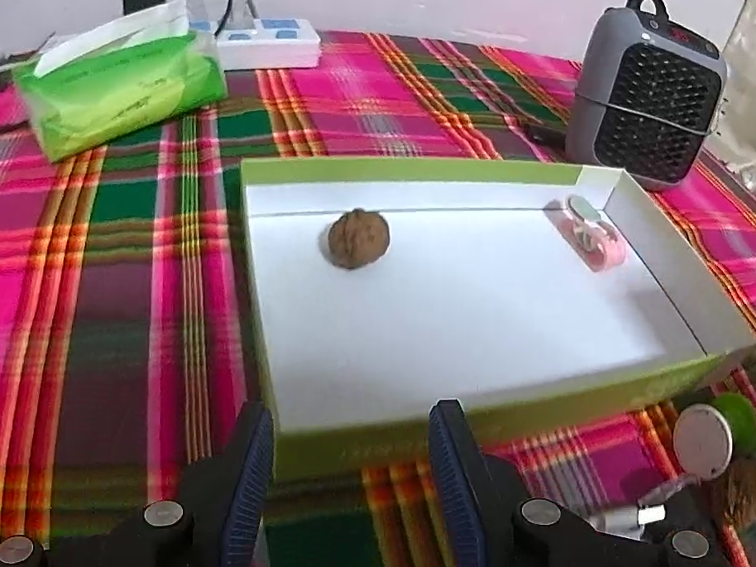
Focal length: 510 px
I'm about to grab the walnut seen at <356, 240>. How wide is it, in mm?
It measures about 28 millimetres.
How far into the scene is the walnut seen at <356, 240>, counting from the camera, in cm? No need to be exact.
I'd say 23 centimetres.
